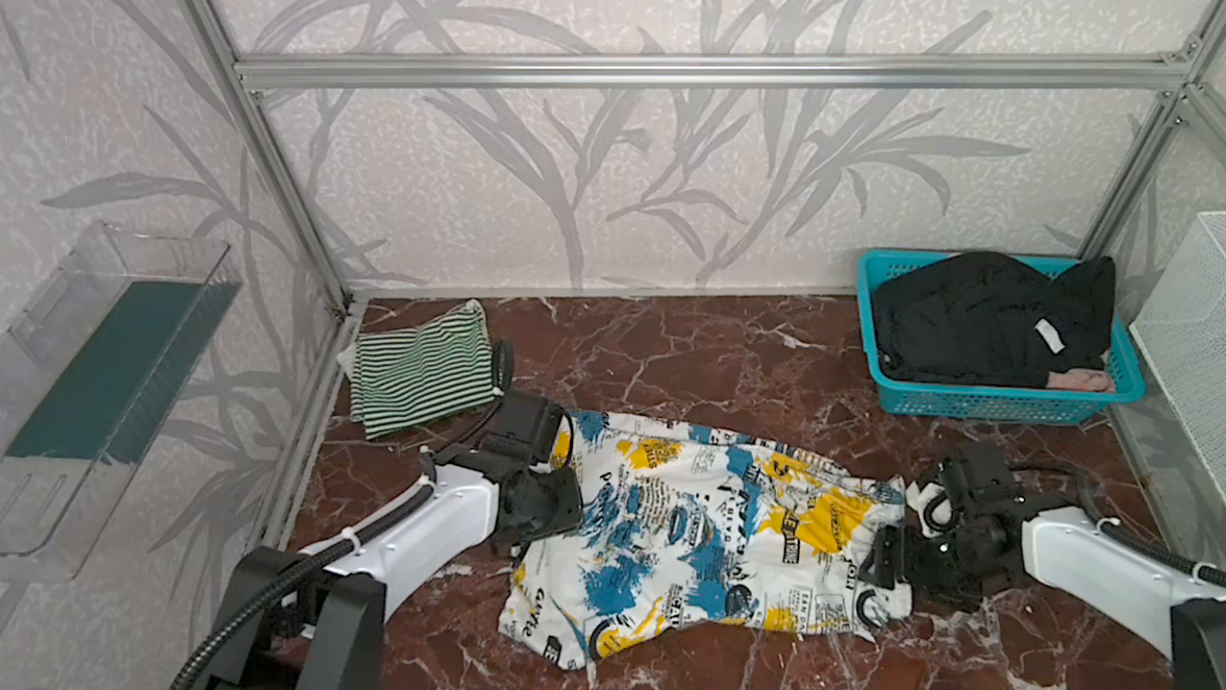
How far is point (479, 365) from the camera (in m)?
1.110
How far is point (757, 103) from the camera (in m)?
1.030
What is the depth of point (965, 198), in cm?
115.6
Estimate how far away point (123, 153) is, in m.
0.804
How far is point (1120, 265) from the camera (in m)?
1.153
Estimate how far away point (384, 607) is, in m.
0.474
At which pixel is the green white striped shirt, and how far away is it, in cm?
(404, 376), 110.3 cm
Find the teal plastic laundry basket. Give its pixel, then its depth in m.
(1078, 396), 1.030 m
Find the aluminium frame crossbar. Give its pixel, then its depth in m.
(255, 71), 0.957 m
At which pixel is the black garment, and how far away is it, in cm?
(987, 320), 106.6 cm
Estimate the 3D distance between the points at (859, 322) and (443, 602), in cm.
65.2
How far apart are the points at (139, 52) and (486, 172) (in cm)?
42.1
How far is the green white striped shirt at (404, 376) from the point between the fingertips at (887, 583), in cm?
71.2
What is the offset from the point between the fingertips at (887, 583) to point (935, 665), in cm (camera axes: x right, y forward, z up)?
4.2, -4.2, -8.1
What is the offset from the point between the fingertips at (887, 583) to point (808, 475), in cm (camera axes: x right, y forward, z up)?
-8.2, 6.7, 11.7
